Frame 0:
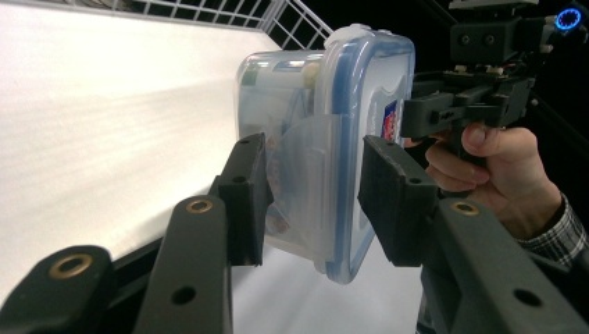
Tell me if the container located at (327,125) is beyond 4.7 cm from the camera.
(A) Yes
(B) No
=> A
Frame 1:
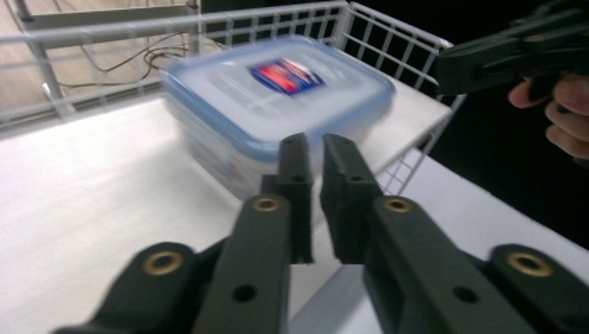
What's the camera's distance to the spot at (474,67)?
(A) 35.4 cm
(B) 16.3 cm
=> B
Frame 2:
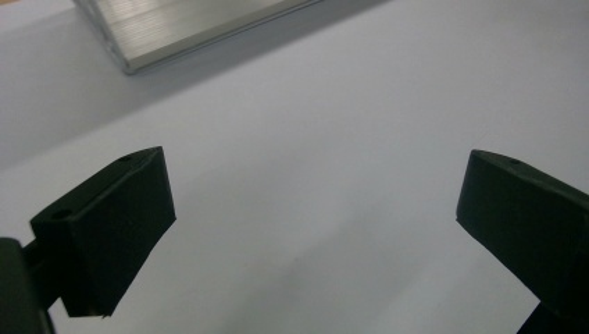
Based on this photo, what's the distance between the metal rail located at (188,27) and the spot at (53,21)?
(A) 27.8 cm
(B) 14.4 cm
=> B
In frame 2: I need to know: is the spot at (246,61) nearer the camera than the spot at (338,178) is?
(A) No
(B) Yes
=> A
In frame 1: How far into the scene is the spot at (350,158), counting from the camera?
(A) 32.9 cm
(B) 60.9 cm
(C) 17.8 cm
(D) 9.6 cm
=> D
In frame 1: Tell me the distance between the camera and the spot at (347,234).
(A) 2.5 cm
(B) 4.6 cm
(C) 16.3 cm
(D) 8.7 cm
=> D
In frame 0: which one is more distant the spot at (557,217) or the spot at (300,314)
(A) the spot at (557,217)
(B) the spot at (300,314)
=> B
